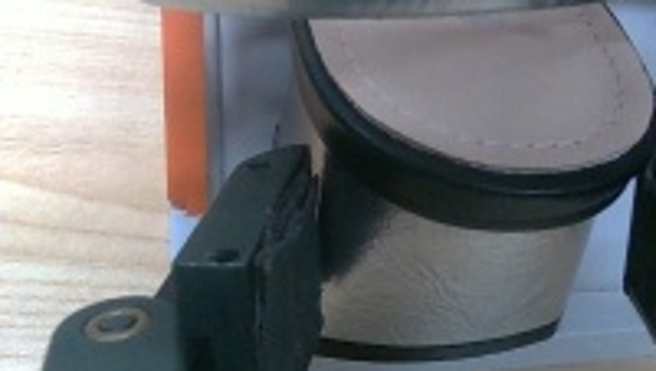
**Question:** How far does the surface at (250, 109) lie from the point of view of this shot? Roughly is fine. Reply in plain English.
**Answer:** Its depth is about 15 cm.

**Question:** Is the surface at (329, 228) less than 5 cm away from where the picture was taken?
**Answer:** Nope

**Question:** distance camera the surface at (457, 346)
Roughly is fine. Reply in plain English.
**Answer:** Looks like 10 cm.

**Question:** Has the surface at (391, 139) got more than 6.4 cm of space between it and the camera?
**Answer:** Yep

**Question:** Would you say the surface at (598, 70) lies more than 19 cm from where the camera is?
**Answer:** Nope

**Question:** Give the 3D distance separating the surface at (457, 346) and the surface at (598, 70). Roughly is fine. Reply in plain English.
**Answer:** Roughly 4 cm.

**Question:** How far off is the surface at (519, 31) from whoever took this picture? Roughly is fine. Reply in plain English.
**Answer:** I'd say 10 cm.

